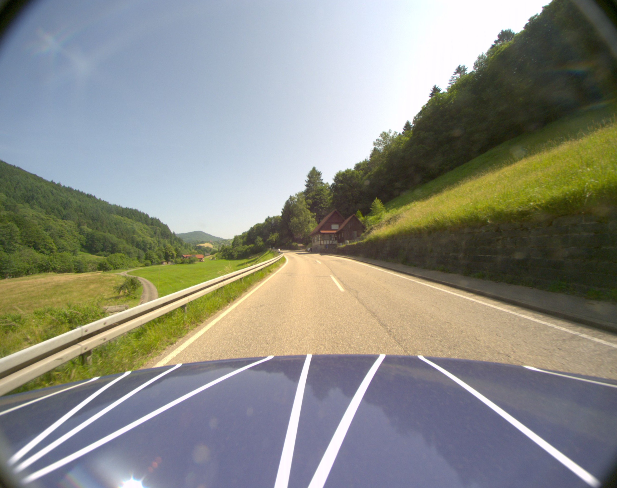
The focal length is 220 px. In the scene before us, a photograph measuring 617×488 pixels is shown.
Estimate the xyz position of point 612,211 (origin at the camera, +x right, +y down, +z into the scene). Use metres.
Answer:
(6.63, -0.77, 4.75)

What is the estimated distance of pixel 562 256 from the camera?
220 inches

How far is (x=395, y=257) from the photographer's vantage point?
16.0 m

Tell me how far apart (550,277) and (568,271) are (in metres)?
0.41

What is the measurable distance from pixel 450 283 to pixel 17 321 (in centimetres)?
3259

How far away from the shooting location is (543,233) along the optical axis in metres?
6.11

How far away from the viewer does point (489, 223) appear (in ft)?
26.2

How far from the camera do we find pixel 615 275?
4.58m

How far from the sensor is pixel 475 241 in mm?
8613

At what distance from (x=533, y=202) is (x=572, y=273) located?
251 centimetres

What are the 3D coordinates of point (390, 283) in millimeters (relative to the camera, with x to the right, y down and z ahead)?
(3352, 1534, 8941)

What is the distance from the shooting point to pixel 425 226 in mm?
12203

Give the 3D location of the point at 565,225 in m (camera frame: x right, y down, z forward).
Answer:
(6.64, -0.54, 5.63)

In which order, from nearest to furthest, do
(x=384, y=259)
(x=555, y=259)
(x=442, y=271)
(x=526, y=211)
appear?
(x=555, y=259) → (x=526, y=211) → (x=442, y=271) → (x=384, y=259)

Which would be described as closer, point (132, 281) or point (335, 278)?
point (335, 278)

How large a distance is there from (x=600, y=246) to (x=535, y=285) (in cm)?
168

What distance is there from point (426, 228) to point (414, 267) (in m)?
2.41

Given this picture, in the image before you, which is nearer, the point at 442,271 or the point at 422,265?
the point at 442,271

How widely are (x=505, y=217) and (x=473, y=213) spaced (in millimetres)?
1692

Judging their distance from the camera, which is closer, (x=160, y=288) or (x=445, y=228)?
(x=445, y=228)

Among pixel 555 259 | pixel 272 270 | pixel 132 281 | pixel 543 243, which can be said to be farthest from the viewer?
pixel 132 281

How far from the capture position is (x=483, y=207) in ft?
29.4

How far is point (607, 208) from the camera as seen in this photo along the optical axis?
4864 mm
